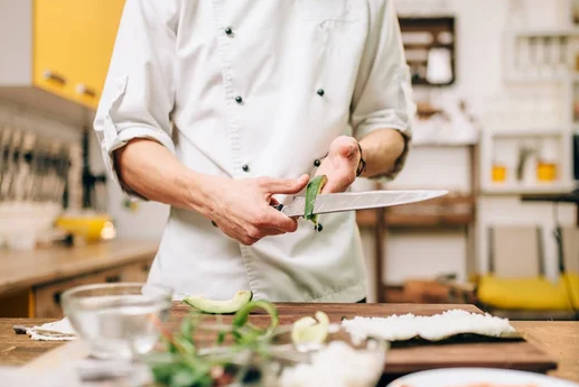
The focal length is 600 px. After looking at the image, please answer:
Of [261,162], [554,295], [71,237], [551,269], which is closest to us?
[261,162]

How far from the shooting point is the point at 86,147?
11.5 ft

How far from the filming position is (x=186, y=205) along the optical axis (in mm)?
1066

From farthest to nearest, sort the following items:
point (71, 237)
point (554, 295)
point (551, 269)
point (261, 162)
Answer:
point (551, 269)
point (554, 295)
point (71, 237)
point (261, 162)

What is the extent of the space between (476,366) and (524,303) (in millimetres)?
2868

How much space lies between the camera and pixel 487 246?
425 centimetres

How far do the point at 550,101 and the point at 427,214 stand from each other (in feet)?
4.35

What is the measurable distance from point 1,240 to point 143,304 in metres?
2.27

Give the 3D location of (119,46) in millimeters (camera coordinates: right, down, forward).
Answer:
(-319, -275, 1131)

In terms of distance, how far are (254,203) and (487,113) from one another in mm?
3874

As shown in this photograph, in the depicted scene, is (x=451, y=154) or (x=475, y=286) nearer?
(x=475, y=286)

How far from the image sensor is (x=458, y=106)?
4.45m

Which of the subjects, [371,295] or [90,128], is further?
[371,295]

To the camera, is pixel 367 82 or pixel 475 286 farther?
pixel 475 286

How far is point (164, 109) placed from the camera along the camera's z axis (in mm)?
1154

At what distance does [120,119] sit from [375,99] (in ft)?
1.76

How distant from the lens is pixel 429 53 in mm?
4416

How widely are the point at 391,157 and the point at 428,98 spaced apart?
344 centimetres

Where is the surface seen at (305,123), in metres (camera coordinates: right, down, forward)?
(0.03, -0.13, 1.12)

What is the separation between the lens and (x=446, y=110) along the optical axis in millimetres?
4471

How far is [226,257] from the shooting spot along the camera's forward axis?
3.66 feet

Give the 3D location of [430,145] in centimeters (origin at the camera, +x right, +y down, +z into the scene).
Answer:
(105, -36, 440)

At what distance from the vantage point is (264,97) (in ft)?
3.75
